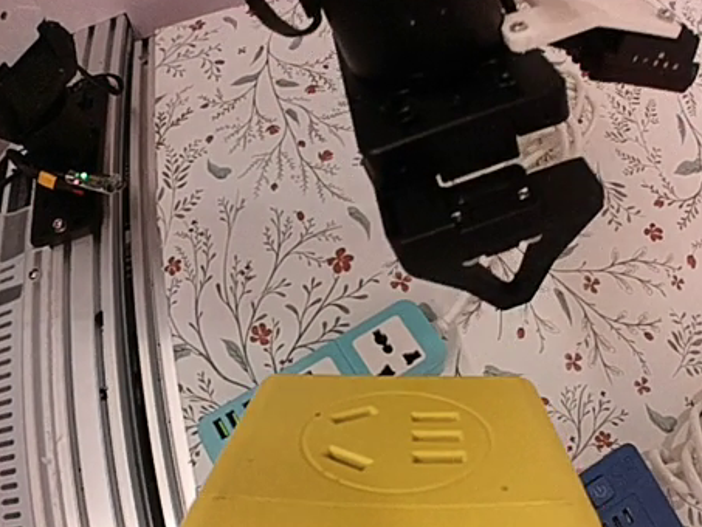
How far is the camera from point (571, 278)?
1.190 ft

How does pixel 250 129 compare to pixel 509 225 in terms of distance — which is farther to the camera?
pixel 250 129

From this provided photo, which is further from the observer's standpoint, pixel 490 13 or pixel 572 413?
pixel 572 413

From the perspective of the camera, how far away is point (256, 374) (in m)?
0.348

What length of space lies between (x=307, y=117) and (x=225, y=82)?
9.9 cm

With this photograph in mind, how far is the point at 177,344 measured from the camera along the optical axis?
0.361 metres

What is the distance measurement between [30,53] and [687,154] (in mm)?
553

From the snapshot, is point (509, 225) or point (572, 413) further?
point (572, 413)

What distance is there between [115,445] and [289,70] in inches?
14.10

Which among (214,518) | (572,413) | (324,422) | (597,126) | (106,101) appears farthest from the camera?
(106,101)

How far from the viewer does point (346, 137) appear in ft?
1.428

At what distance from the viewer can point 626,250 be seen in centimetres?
37.0

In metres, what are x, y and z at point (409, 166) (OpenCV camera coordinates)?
(0.017, -0.029, 0.155)

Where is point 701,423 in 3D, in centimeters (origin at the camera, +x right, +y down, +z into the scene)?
(23.5, 10.6, 29.0)

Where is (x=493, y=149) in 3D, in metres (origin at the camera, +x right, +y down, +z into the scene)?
(0.043, -0.035, 0.154)

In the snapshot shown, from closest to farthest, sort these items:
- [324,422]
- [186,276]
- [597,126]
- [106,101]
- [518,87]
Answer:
[324,422] < [518,87] < [186,276] < [597,126] < [106,101]

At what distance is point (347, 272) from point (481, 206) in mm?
229

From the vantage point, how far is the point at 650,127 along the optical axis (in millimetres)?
426

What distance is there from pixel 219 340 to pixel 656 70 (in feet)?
1.016

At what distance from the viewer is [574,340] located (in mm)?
341

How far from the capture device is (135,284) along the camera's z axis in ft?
1.272

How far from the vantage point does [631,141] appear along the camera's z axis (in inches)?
16.47

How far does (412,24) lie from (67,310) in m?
0.356
